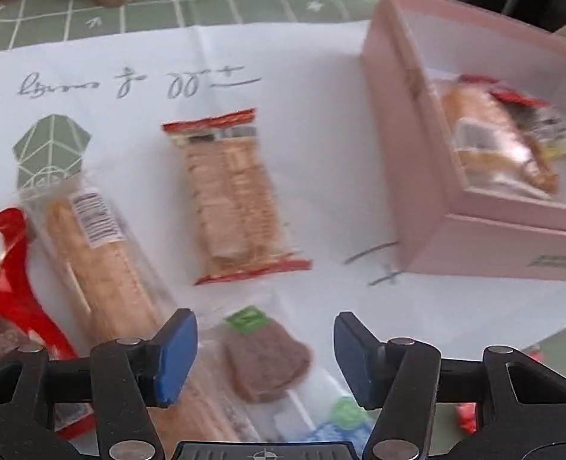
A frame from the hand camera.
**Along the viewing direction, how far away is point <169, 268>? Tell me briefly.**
213 mm from the camera.

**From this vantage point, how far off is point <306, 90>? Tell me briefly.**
The camera is 305 mm from point <306, 90>.

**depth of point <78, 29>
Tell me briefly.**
Estimated at 311 mm.

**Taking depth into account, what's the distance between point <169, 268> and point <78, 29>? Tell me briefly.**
Around 234 mm, point to point.

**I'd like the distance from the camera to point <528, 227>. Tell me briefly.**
199 mm.

